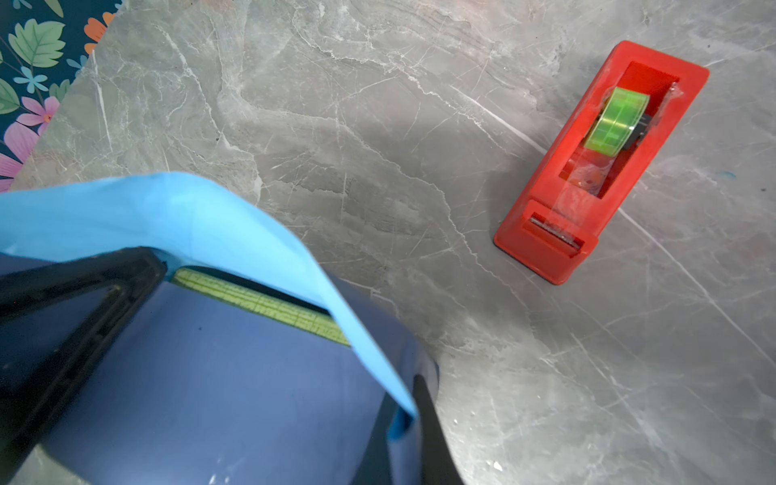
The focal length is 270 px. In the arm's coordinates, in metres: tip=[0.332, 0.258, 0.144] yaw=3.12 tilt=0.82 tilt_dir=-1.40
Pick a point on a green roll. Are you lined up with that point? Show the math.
Green roll: pixel (621, 119)
Going straight down, the gripper lands at: (437, 358)
Error right in the image ≈ 0.125 m
Error up in the image ≈ 0.133 m
Image right, in the arm's axes = (cos(yaw), sin(yaw)) = (cos(3.12), sin(3.12)) = (-1.000, 0.022)
Image up, in the arm's axes = (-sin(yaw), cos(yaw)) = (-0.022, -1.000)
Move = error right · image right + error up · image up = 0.125 · (-1.000, 0.022) + 0.133 · (-0.022, -1.000) = (-0.128, -0.130) m
New position = tip + move = (0.332, 0.258) + (-0.128, -0.130) = (0.204, 0.128) m
Distance to move = √((-0.128)² + (-0.130)²) = 0.182 m
Lined up (within 0.02 m)? 0.182 ≥ 0.02, so no
